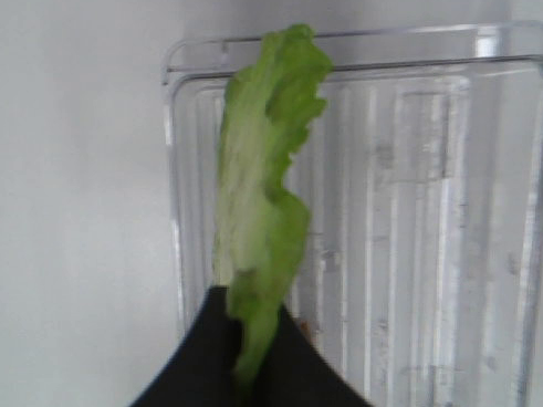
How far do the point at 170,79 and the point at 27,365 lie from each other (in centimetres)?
14.4

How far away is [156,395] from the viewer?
7.7cm

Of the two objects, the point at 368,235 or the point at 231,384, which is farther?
the point at 368,235

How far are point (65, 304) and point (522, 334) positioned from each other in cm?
21.4

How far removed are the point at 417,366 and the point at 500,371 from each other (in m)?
0.041

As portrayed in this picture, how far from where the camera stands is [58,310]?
240mm

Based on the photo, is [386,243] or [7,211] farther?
[386,243]

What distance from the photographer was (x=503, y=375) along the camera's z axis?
0.277 meters

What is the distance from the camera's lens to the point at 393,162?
0.797 feet

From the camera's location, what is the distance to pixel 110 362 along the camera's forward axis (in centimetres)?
24.9

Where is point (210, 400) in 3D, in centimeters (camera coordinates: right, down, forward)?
(-0.8, 2.7, 7.6)

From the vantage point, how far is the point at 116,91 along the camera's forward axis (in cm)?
22.0

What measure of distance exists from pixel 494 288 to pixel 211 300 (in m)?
0.195

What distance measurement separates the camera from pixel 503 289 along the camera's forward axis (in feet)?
0.873

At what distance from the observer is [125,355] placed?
0.249 meters

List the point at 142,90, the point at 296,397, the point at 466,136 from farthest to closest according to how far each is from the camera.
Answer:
the point at 466,136, the point at 142,90, the point at 296,397

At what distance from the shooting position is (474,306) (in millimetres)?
266

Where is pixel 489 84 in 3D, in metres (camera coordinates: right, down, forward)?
(0.093, -0.051, 0.240)

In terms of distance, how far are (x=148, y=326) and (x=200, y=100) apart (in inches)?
4.13

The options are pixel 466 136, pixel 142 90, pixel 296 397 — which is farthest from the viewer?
pixel 466 136

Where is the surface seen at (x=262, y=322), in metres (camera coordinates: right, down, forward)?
(-0.002, 0.021, 0.097)

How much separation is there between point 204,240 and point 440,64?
126 millimetres

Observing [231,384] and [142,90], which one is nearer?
[231,384]
